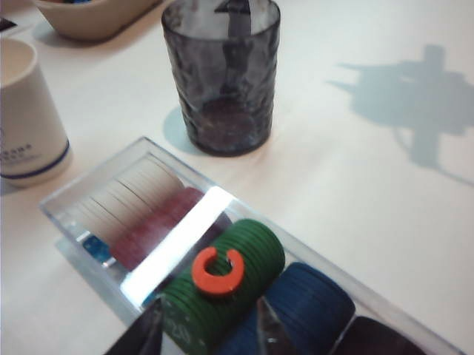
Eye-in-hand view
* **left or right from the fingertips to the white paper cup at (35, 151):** Left.
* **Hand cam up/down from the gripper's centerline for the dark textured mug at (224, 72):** Up.
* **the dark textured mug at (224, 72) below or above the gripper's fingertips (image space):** Above.
